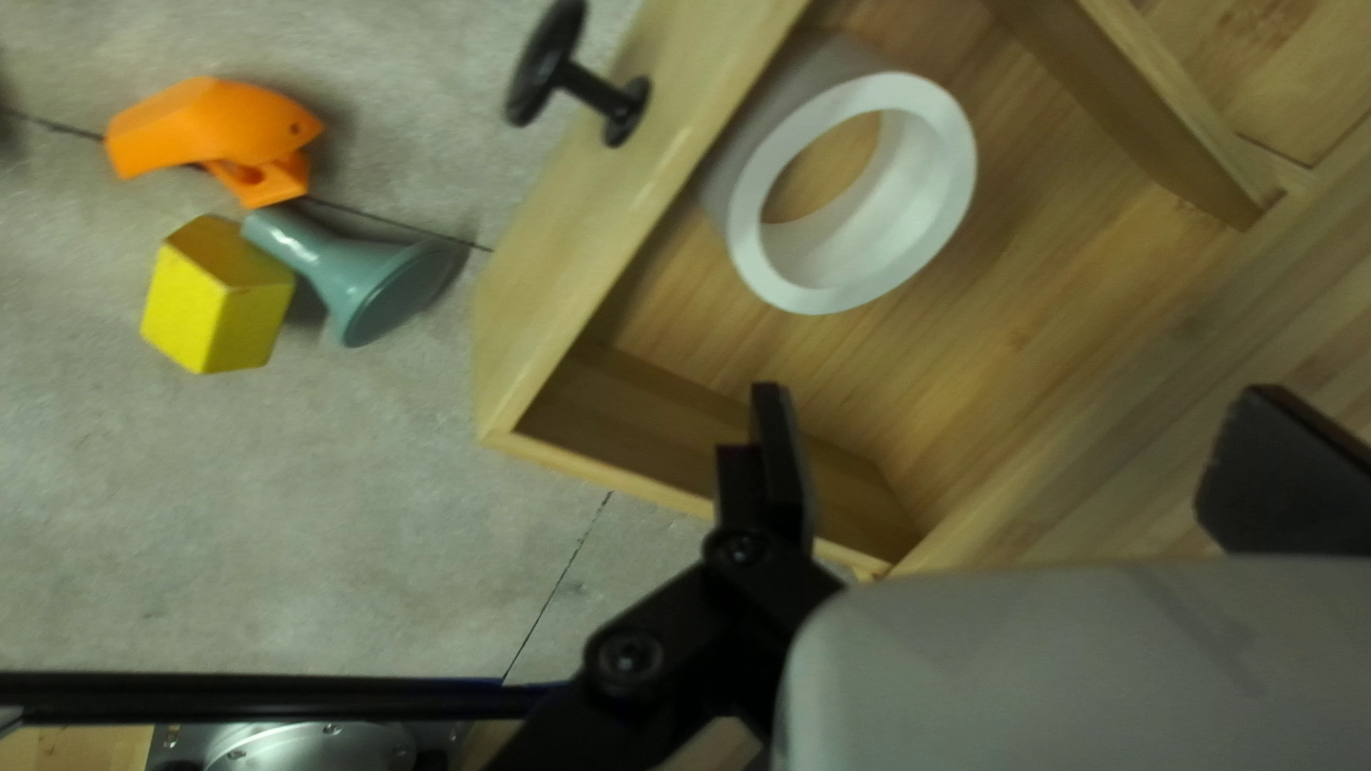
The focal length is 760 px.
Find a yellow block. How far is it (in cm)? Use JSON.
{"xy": [221, 288], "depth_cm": 24.9}
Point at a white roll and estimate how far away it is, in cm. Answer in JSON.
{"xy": [821, 263], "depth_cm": 21.1}
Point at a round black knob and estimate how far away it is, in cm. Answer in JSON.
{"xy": [545, 73], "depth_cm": 15.0}
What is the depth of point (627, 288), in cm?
23.2
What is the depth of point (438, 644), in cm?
47.1
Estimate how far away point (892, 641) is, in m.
0.074
